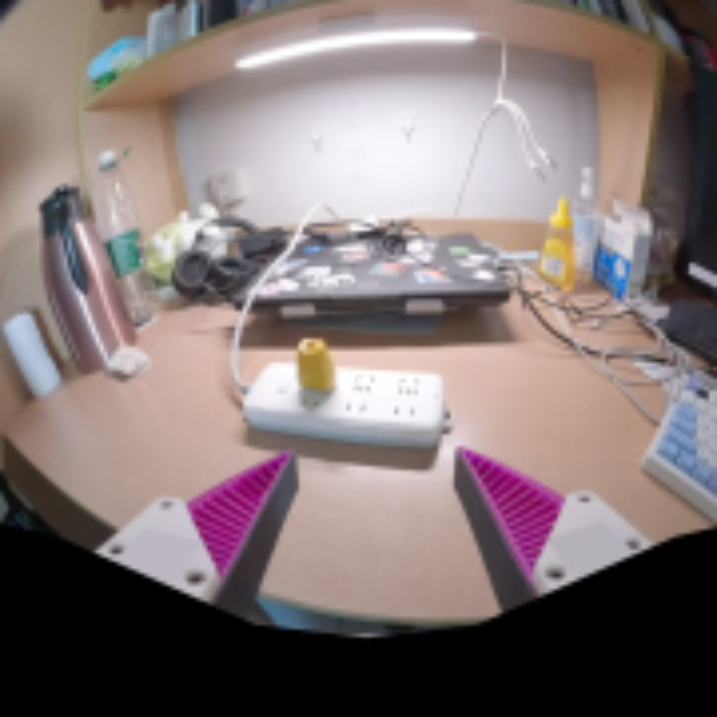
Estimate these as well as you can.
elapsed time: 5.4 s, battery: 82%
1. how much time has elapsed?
5.4 seconds
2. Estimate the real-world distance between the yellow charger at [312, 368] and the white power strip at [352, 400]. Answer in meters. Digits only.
0.044
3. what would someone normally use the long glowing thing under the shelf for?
it's for lighting up the desk.
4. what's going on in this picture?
a gripper with two pink-ribbed fingers is facing a cluttered desk with a white power strip, a sticker-covered laptop, bottles and tangled cables.
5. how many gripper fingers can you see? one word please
two
